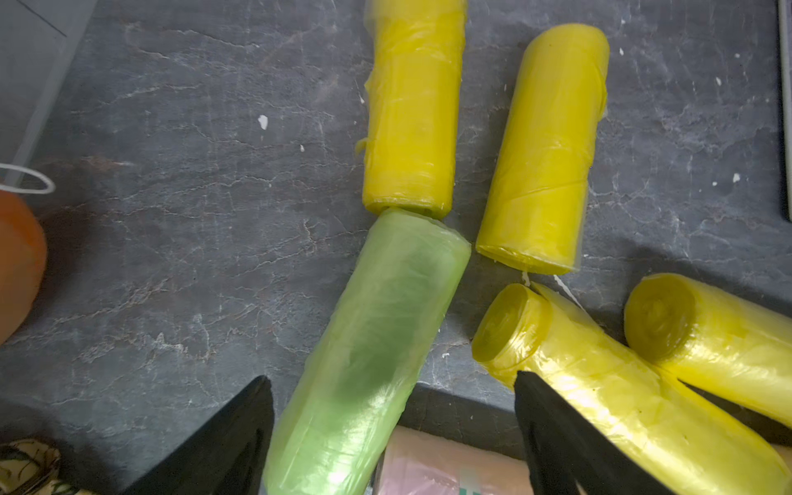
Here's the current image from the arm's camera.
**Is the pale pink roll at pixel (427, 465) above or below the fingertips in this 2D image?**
Below.

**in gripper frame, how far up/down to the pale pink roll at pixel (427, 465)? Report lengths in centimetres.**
5.9 down

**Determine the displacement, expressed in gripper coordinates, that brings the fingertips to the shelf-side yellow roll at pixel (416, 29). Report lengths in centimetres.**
1.2 right / 11.5 up / 12.4 forward

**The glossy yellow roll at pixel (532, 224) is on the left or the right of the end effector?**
right

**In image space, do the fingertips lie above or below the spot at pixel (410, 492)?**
Above.

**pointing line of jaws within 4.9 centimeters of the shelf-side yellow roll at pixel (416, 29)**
No.

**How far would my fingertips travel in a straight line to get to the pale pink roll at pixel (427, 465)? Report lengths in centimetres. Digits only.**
6.1

